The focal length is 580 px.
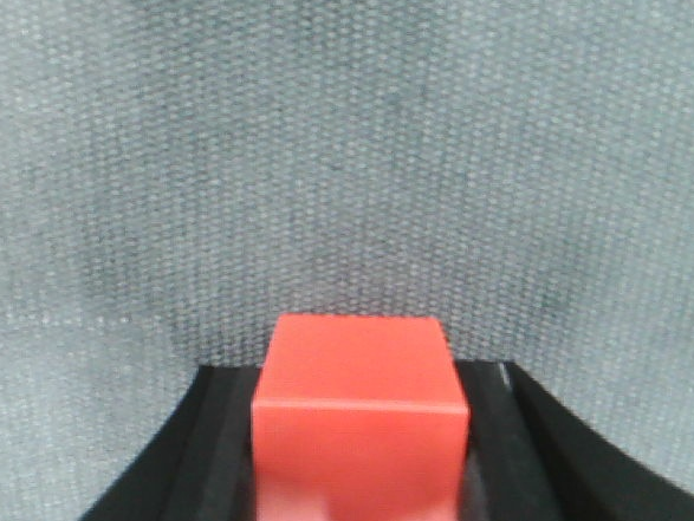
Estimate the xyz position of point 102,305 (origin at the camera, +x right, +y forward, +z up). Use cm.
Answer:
(-5.0, 12.2, -0.9)

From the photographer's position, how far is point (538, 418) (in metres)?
0.092

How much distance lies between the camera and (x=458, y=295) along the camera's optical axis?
0.390ft

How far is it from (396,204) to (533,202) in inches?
1.03

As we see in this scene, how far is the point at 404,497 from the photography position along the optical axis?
3.85 inches

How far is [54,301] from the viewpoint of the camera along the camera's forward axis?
4.79 inches

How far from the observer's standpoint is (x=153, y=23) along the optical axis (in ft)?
0.338

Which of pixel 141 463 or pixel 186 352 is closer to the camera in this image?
pixel 141 463

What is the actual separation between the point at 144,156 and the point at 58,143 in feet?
0.053

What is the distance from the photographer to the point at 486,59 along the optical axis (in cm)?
10.4

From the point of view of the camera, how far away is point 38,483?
5.39 inches

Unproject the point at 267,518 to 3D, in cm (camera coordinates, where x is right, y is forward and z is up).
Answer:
(-1.3, 9.8, -4.2)

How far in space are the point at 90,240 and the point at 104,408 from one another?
3.8cm

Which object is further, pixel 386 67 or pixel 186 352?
pixel 186 352

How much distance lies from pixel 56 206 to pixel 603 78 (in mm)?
105

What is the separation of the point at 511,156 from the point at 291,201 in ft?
0.139

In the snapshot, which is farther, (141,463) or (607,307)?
(607,307)

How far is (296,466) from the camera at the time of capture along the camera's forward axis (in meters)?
0.095

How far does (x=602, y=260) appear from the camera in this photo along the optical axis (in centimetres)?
11.6

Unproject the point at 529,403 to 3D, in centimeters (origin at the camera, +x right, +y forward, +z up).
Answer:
(3.0, 9.8, -2.4)
